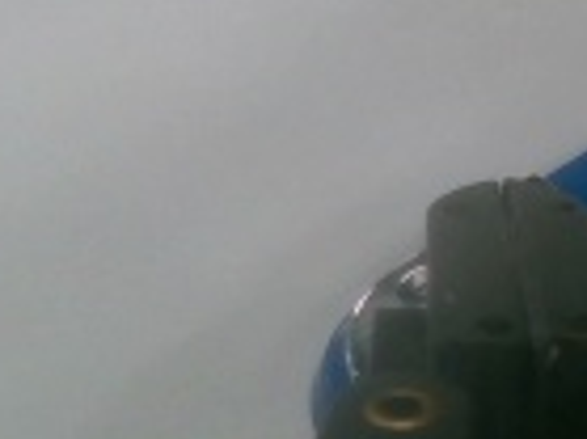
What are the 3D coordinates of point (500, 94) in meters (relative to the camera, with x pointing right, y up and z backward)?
(0.041, 0.024, -0.176)

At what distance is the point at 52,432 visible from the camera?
0.138m

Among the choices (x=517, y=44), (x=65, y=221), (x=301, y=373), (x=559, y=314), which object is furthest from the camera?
(x=517, y=44)

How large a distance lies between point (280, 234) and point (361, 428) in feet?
0.290

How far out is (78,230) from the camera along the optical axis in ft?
0.528

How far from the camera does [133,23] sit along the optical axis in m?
0.193

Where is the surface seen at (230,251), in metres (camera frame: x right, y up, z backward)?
(-0.010, -0.005, -0.156)

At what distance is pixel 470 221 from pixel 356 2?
107 millimetres

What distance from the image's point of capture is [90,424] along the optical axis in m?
0.138

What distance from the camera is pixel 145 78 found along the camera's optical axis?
0.183m

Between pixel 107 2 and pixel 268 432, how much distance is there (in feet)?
0.345

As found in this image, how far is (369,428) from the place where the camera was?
0.231ft

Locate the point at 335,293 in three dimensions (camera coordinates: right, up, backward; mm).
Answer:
(7, -12, -150)

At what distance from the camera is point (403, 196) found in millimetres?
161

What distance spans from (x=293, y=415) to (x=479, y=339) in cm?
6.2

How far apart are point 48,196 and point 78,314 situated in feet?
0.085

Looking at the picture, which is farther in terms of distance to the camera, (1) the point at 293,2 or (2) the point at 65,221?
(1) the point at 293,2

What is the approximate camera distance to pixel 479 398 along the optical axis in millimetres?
79

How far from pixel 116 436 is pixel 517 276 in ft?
0.239

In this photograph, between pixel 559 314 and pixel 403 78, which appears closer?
pixel 559 314

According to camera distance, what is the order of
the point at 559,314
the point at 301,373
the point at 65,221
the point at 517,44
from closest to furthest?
the point at 559,314 < the point at 301,373 < the point at 65,221 < the point at 517,44

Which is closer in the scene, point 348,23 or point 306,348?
point 306,348

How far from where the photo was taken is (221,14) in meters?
0.194
